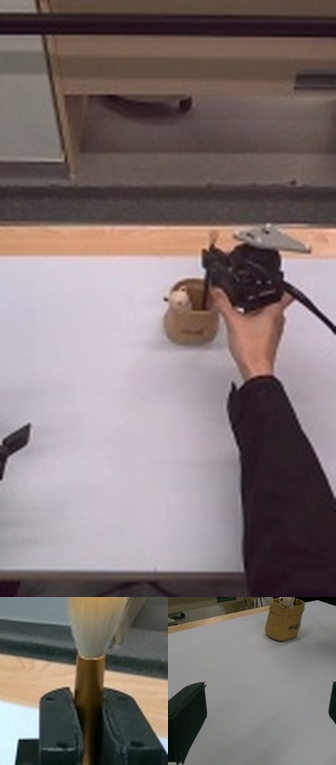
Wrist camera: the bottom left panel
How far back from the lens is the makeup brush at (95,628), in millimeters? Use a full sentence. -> From the viewpoint of this photo, the makeup brush at (95,628) is 88 mm away.
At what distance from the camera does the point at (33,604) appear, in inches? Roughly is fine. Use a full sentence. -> Along the camera's viewing axis, the point at (33,604) is 61 in out.
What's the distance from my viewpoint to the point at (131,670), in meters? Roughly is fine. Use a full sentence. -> The point at (131,670) sits 1.39 m from the camera.
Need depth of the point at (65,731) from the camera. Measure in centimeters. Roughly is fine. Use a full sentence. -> The distance between the lens and the point at (65,731) is 8 cm.
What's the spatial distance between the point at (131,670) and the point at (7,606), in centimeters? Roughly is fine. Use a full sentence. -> A string stretched from the point at (131,670) to the point at (7,606) would measure 62 cm.
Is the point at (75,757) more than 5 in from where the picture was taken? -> no
